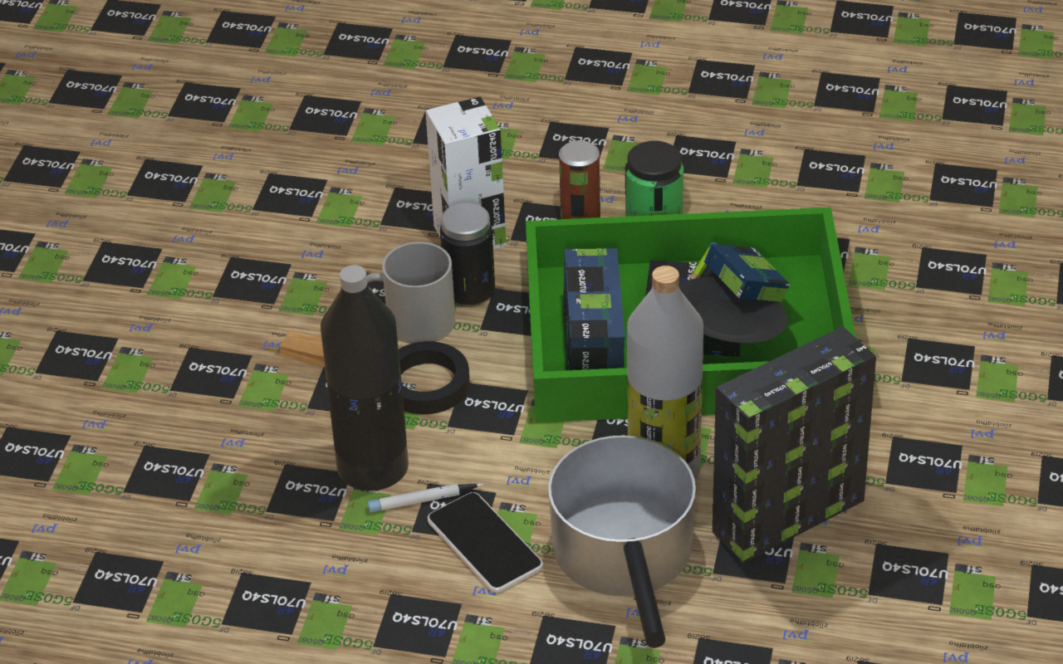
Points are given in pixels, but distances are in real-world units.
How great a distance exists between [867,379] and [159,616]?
85.9 centimetres

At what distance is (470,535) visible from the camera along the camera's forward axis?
2998mm

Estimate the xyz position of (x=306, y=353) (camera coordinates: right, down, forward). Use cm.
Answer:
(-28.7, 2.8, 322.9)

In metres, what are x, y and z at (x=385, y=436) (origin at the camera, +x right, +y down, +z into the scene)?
(-0.173, 0.125, 3.016)

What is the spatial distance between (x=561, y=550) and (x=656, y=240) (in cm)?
55.8

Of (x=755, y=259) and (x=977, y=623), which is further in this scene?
(x=755, y=259)

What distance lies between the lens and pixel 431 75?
144.93 inches

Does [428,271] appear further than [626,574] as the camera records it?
Yes

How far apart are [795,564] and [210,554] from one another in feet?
2.26

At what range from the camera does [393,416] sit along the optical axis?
300.5 cm

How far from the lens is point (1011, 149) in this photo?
3.52 m

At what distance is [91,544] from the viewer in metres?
3.02

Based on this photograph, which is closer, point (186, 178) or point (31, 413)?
point (31, 413)

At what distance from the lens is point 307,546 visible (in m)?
3.00

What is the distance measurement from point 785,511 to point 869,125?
2.665ft

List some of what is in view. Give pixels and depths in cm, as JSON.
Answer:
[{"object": "jar", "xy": [653, 180], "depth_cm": 332.5}]

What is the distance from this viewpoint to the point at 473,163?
328.3cm

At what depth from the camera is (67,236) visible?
3.44m
